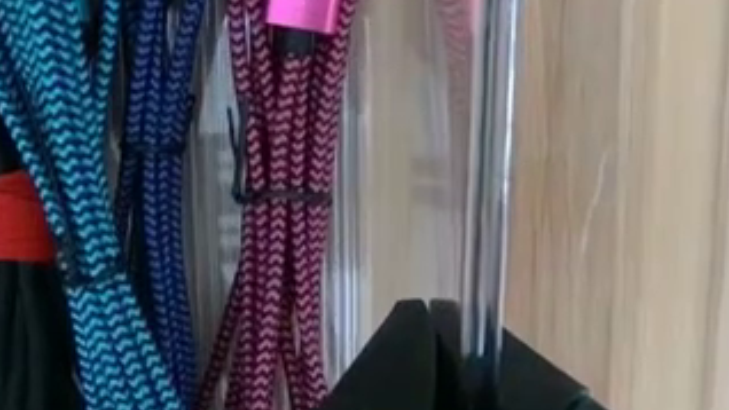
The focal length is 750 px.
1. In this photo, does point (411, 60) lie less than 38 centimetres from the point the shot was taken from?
Yes.
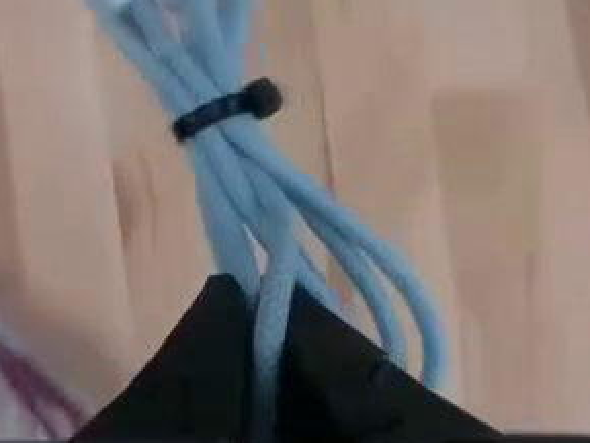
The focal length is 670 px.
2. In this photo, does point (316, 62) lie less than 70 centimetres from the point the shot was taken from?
Yes.
